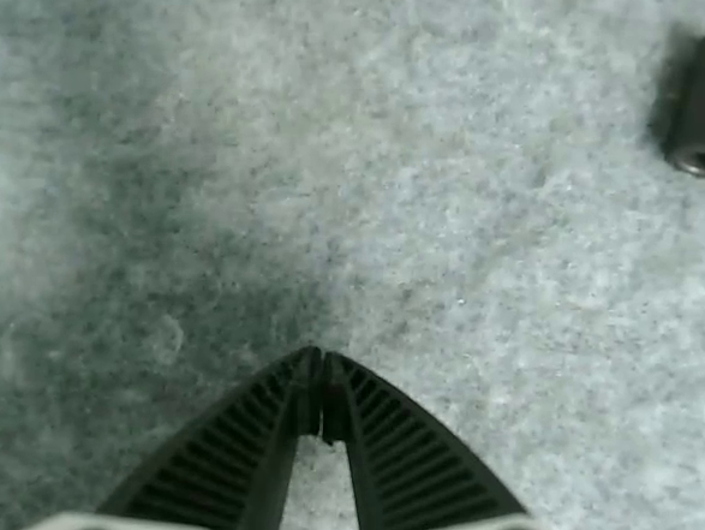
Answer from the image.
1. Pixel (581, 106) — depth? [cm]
14.4
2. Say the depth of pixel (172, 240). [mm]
137
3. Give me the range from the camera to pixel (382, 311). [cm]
13.6
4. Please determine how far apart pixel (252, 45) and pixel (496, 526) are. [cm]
12.6
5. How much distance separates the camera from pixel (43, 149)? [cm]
14.0
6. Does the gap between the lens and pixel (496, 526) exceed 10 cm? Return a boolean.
False
